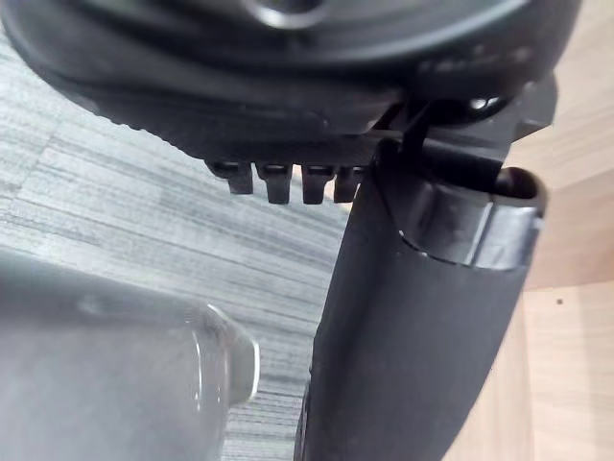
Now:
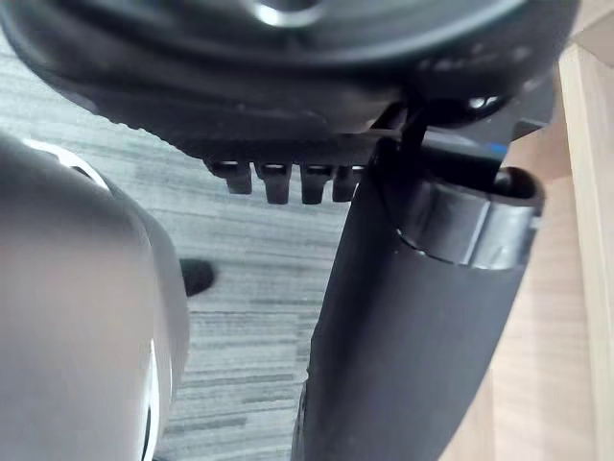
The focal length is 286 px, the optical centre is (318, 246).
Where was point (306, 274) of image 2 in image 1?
hidden
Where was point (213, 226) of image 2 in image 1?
[235, 272]
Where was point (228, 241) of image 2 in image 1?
[249, 293]
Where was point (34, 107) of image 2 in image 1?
[61, 108]
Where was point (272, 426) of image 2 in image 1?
out of view
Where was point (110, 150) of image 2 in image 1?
[137, 169]
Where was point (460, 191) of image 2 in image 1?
on the gripper
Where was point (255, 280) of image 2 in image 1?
[272, 347]
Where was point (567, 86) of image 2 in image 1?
out of view
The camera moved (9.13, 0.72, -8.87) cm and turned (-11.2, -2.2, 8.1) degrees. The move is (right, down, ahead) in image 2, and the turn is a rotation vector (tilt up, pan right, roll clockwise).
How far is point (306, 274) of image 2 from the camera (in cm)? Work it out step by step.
Match in image 1: hidden, so can't triangulate
Depth by eye ≈ 63.9 cm
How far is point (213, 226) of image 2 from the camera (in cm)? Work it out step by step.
Match in image 1: (235, 272)
Lens distortion: small
Corrected for the turn = (235, 272) rotated by (11.2, 2.2, -8.1) degrees = (247, 227)
Shift in x = 247 - 213 = 34 px
Pixels from centre = 247 - 318 = -71 px
Depth = (focal length · move right - pixels from centre · move ahead) / shift = (286 · 9.13 - (-71) · (-8.87)) / 34 = (2611.18 - 629.77) / 34 = 1981.41 / 34 = 58.3 cm
